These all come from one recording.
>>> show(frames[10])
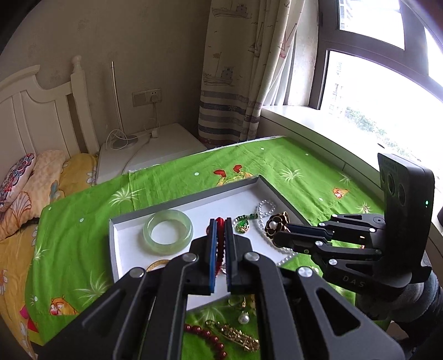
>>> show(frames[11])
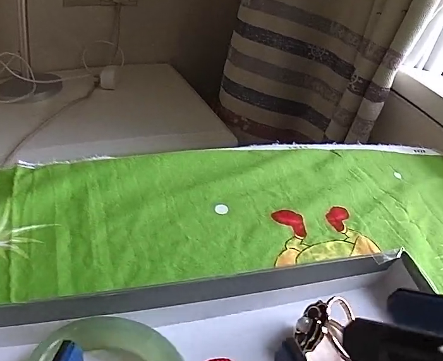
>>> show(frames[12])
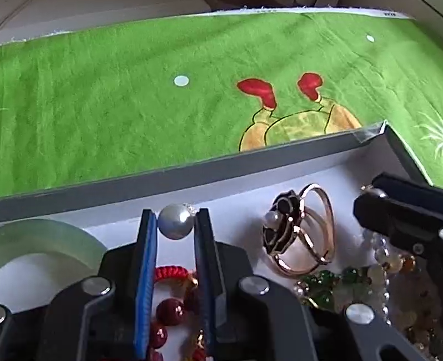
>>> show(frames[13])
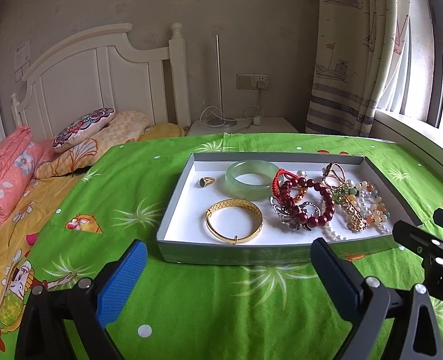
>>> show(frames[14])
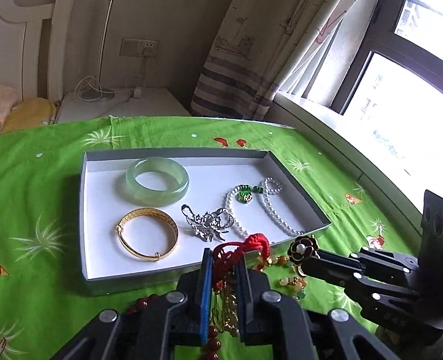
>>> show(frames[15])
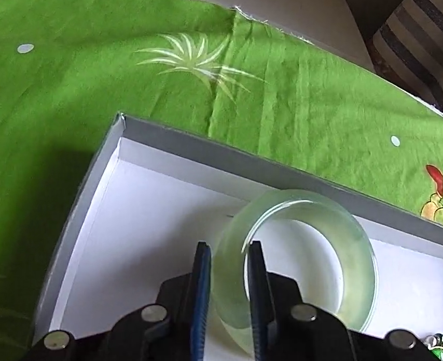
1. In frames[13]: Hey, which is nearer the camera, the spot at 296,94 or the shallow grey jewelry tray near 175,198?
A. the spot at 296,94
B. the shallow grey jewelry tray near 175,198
B.
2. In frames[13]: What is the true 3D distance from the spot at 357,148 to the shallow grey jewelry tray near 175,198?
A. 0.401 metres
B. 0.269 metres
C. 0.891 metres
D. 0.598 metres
A.
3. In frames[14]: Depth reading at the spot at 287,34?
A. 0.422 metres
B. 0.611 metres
B.
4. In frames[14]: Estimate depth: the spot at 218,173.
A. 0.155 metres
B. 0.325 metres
B.
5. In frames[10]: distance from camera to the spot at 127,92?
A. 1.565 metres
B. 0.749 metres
B.
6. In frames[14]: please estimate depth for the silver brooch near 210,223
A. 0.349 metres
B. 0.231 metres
B.
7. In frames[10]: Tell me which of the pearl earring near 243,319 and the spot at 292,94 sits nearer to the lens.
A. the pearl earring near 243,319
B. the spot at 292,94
A.
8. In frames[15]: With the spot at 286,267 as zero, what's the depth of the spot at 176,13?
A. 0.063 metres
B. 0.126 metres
A.
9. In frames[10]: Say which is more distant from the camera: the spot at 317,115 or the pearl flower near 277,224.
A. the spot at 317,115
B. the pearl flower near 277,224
A.
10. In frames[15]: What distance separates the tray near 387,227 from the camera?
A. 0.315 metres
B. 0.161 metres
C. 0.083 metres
B.
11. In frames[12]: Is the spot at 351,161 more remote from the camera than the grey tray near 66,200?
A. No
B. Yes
B.
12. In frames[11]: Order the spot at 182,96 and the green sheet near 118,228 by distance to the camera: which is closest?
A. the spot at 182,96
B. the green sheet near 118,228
B.
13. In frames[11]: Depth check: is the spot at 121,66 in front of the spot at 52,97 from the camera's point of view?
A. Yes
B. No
B.
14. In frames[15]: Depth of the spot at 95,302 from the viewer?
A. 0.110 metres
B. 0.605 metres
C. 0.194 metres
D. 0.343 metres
A.
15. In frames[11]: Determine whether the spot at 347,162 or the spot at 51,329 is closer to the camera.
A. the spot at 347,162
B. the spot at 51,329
B.
